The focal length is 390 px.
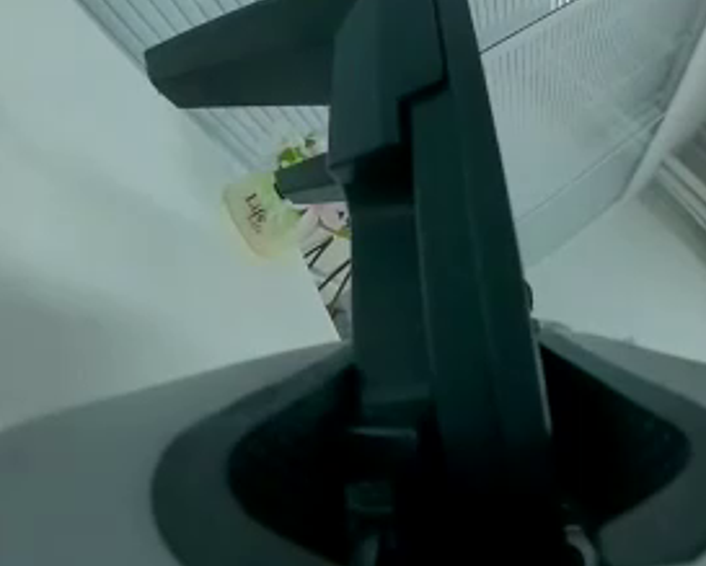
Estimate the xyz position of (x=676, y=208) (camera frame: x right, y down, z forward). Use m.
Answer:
(2.451, -0.412, 2.346)

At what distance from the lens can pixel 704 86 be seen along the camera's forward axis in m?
1.33

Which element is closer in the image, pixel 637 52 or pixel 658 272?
pixel 637 52

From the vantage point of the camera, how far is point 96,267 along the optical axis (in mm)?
281

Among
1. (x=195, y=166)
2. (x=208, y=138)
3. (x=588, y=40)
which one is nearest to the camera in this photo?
(x=195, y=166)

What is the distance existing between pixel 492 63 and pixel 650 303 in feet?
8.20

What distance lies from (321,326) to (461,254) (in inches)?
21.63

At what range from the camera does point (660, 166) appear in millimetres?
2140

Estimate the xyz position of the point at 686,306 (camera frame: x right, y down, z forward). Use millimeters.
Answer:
(2299, 341, 2244)

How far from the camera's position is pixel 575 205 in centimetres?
188.1

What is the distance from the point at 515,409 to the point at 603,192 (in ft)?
8.07

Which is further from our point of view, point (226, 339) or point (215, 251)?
point (215, 251)

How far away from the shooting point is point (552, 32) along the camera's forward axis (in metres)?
0.65

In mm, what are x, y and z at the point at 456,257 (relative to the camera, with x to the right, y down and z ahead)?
(21, -5, 81)

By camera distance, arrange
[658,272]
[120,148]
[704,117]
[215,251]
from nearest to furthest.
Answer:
[120,148]
[215,251]
[704,117]
[658,272]

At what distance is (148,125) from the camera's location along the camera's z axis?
429mm

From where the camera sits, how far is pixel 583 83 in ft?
2.91

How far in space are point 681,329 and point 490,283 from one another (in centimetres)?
311.8

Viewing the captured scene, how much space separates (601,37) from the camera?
726 mm

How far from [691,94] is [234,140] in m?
2.10

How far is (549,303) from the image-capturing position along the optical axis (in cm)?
250.1

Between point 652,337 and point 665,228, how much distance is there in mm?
833

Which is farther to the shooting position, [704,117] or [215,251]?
[704,117]
